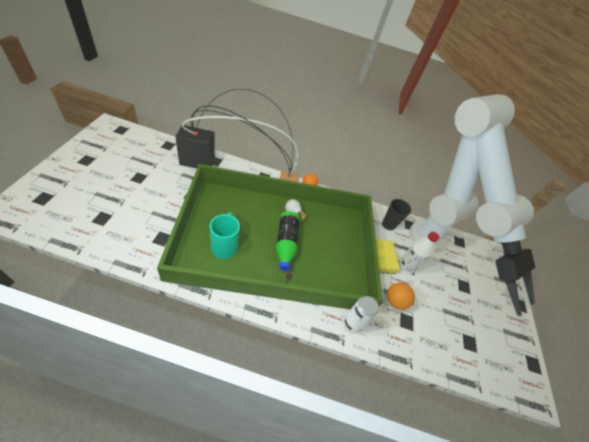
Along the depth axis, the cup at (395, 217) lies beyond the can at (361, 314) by 28.5 cm.
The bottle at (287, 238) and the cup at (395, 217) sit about 38.4 cm from each other.
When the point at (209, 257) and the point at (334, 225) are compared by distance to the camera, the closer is the point at (209, 257).
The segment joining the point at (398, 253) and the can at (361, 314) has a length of 36.7 cm.
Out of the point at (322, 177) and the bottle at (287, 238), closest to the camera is the bottle at (287, 238).
